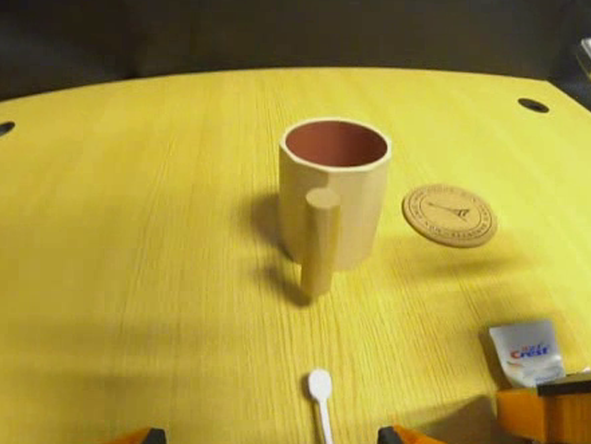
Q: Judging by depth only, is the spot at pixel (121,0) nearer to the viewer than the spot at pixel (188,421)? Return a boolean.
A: false
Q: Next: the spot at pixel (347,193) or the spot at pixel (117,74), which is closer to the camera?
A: When the spot at pixel (347,193) and the spot at pixel (117,74) are compared by distance to the camera, the closer is the spot at pixel (347,193).
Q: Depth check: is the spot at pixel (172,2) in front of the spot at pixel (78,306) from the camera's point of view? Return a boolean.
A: false
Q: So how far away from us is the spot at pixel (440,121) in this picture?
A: The distance from the camera to the spot at pixel (440,121) comes out to 528 millimeters.
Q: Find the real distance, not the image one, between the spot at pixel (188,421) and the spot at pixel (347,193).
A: A string stretched from the spot at pixel (188,421) to the spot at pixel (347,193) would measure 188 millimeters.
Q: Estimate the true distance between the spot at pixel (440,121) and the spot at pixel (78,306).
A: In the real scene, the spot at pixel (440,121) and the spot at pixel (78,306) are separated by 482 millimeters, point to point.
